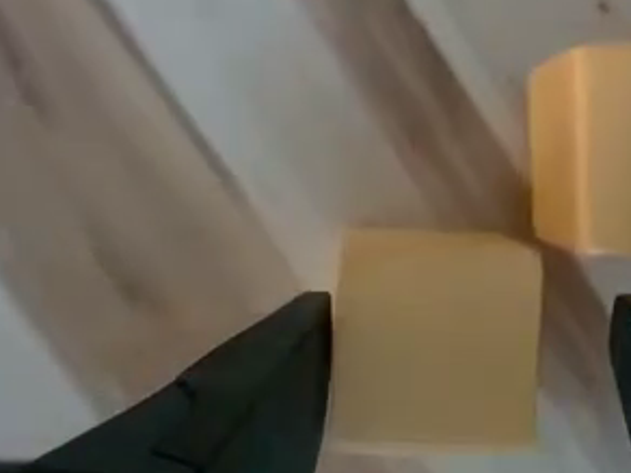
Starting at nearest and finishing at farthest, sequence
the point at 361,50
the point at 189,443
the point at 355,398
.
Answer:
the point at 189,443 → the point at 355,398 → the point at 361,50

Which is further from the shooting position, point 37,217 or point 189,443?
point 37,217

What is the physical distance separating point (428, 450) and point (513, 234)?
0.045m

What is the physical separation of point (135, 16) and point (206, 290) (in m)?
0.051

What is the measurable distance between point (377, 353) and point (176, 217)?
0.049 metres

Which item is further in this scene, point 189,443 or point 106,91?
point 106,91

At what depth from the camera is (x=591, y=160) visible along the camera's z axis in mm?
97

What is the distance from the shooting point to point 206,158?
0.426ft

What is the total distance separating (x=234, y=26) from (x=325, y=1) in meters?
0.017

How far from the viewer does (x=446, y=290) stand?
102 mm

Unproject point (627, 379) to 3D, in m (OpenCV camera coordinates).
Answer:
(0.045, 0.020, 0.095)

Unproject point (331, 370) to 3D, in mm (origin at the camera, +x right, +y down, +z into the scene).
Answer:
(3, 19, 104)

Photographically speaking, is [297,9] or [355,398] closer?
[355,398]

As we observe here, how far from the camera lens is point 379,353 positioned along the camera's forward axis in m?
0.103

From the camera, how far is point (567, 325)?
128 mm

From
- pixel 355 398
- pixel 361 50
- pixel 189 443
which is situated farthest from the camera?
pixel 361 50

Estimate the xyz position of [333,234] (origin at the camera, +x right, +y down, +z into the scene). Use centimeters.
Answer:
(0.4, 0.0, 12.9)

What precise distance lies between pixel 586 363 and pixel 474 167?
0.043 metres

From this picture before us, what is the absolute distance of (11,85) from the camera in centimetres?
13.1

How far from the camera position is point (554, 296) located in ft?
0.419

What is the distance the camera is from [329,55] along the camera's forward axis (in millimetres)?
127

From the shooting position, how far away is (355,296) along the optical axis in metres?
0.103

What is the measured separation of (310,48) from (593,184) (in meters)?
0.057
